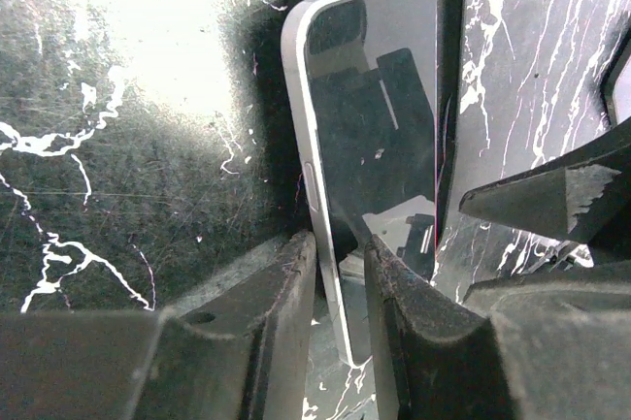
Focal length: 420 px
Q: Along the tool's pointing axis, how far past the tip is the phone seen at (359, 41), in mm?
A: 30
